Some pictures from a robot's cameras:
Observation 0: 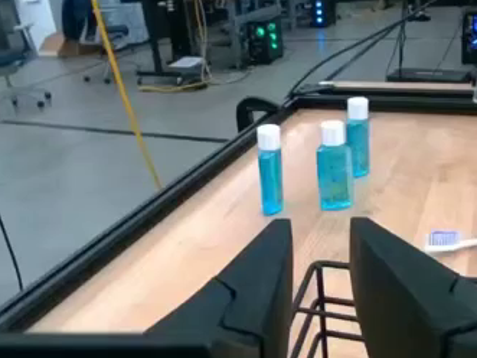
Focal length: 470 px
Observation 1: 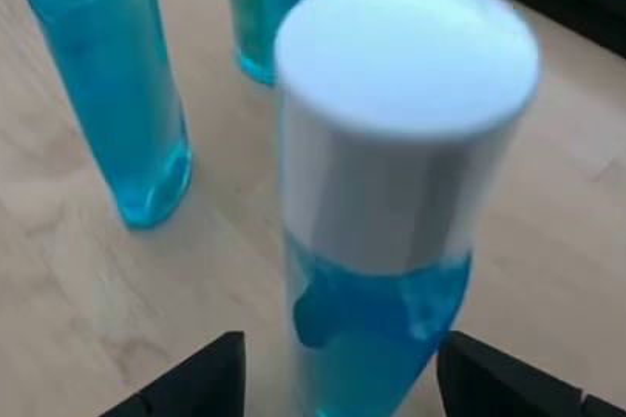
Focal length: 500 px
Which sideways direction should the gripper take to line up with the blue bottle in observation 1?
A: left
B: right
A
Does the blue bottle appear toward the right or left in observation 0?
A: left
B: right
B
